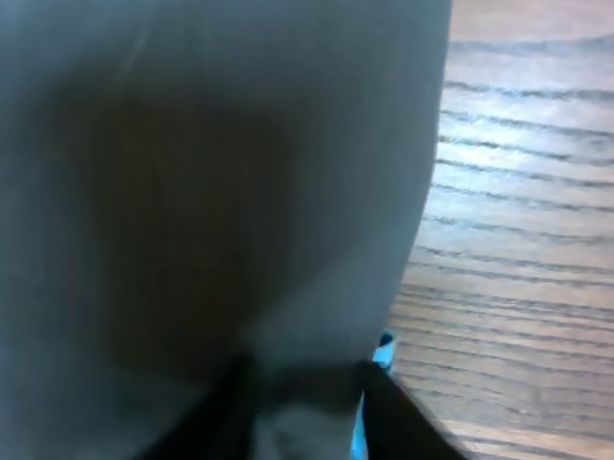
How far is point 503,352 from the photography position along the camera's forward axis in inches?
4.75

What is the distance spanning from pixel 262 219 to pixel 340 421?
0.061 metres

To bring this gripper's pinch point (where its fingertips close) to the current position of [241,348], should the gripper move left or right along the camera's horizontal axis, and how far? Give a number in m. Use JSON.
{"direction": "left", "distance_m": 0.020}

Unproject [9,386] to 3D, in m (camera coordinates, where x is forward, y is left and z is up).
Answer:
(0.127, 0.091, -0.048)

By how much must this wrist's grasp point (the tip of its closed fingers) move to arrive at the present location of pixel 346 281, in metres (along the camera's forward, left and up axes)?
(0.025, -0.011, 0.019)

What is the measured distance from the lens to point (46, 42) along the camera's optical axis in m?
0.112

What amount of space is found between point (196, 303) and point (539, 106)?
0.359ft

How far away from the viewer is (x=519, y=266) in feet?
0.381

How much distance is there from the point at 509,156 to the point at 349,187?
4.4 centimetres

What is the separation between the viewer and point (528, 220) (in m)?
0.114

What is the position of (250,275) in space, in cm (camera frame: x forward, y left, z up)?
(11.9, 1.6, -1.3)

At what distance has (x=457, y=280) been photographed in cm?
11.9

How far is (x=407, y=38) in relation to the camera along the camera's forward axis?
108 mm

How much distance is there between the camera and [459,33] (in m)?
0.108

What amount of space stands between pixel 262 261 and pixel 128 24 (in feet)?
0.239

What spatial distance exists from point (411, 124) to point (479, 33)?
29mm

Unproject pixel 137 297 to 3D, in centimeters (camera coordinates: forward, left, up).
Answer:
(12.3, 5.0, -2.0)

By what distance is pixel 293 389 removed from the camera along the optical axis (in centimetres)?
11.7

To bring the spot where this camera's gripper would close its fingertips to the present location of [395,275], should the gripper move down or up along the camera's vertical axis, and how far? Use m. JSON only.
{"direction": "up", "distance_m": 0.021}

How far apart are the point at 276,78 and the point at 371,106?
2.7 cm

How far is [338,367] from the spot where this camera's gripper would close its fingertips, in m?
0.026

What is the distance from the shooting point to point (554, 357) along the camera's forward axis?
11.9 cm
